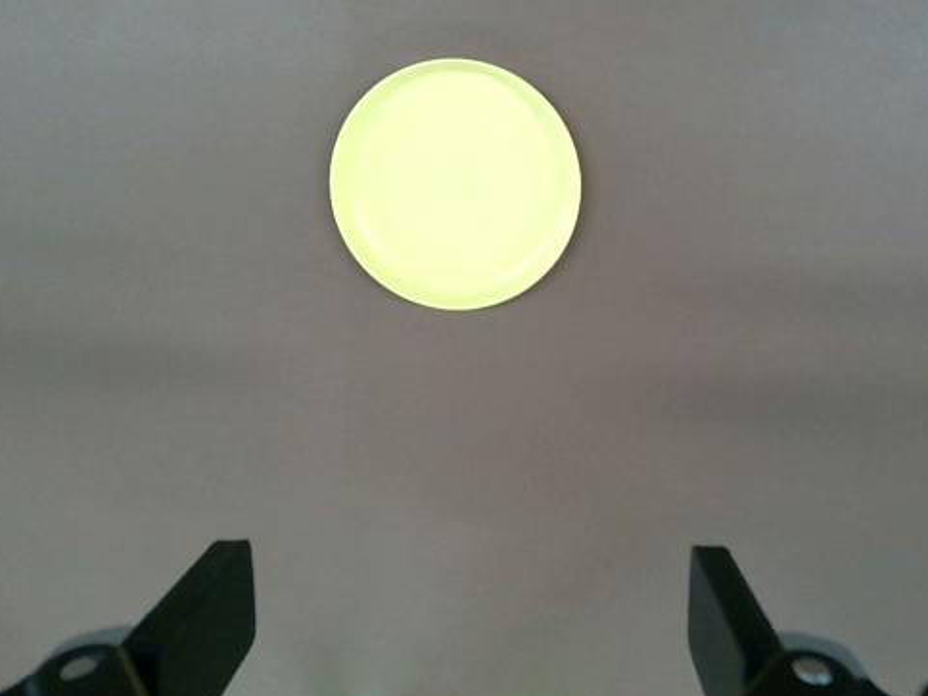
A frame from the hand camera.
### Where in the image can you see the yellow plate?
(457, 183)

